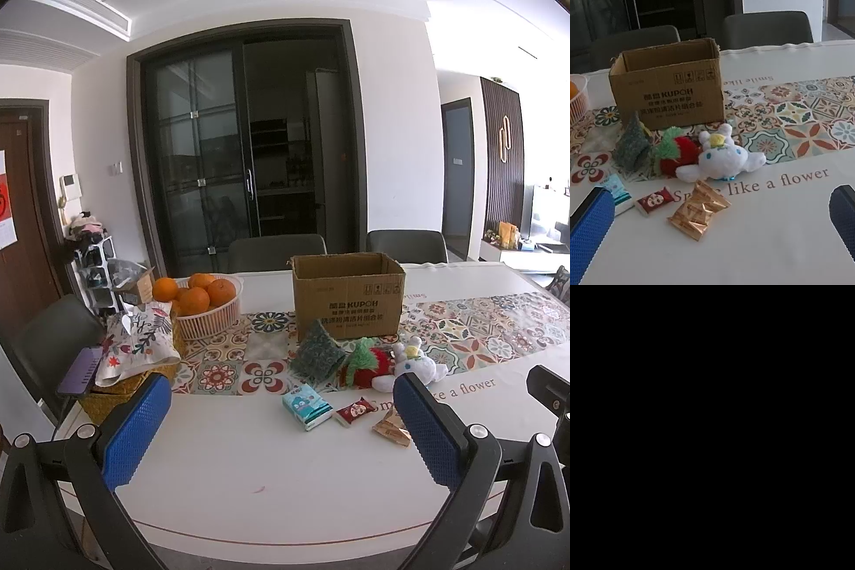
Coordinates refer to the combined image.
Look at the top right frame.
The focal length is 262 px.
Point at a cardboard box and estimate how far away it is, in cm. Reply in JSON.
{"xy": [670, 86], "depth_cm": 52.7}
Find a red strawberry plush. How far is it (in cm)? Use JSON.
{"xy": [680, 154], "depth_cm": 45.0}
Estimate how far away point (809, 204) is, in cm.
38.7
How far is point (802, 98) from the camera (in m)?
0.648
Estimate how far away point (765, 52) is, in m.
0.912
